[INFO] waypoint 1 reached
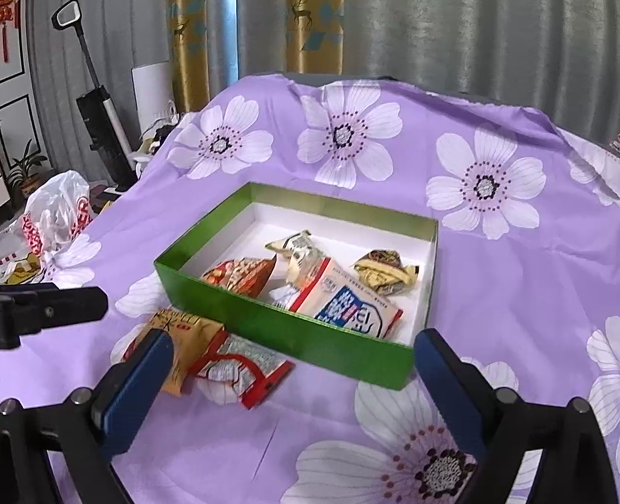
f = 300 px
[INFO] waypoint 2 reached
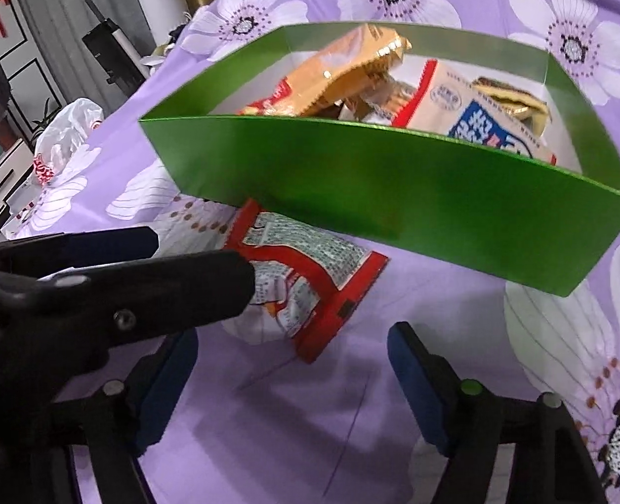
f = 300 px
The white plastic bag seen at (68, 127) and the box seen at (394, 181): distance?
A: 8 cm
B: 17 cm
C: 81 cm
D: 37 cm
C: 81 cm
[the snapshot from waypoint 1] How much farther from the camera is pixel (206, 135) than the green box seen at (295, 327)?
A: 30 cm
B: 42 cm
B: 42 cm
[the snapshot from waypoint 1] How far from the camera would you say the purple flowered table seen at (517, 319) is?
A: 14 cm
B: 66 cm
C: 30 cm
C: 30 cm
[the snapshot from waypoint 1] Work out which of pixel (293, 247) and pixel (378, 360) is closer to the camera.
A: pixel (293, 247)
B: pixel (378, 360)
B: pixel (378, 360)
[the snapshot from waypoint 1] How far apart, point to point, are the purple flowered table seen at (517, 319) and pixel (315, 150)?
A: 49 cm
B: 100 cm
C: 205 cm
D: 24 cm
A: 49 cm
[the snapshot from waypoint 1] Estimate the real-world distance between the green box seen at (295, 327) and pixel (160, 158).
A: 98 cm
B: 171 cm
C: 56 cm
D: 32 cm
C: 56 cm
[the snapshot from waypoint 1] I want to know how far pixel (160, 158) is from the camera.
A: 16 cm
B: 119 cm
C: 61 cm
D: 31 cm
C: 61 cm
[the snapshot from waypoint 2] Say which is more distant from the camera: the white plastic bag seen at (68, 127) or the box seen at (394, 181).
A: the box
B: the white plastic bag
B: the white plastic bag
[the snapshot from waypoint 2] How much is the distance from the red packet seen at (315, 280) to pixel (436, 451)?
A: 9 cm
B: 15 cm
A: 9 cm
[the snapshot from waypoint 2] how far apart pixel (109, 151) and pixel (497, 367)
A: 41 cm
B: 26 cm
A: 41 cm
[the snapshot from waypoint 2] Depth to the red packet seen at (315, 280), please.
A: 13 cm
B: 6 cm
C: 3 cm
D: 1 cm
A: 13 cm
